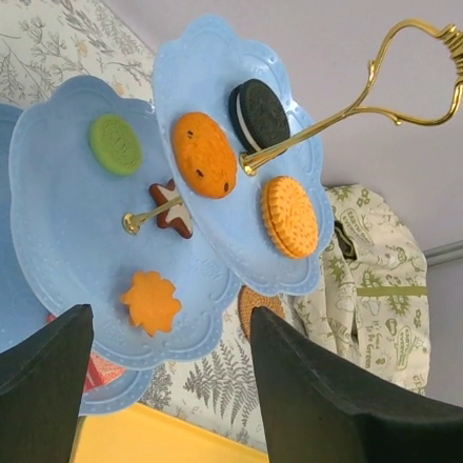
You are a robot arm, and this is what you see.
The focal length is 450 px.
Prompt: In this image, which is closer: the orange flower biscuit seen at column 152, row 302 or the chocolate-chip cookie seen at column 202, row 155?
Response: The chocolate-chip cookie

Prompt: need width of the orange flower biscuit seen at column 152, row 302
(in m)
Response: Around 0.036 m

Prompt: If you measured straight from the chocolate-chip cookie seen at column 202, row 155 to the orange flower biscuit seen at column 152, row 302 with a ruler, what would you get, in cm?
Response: Around 11.2 cm

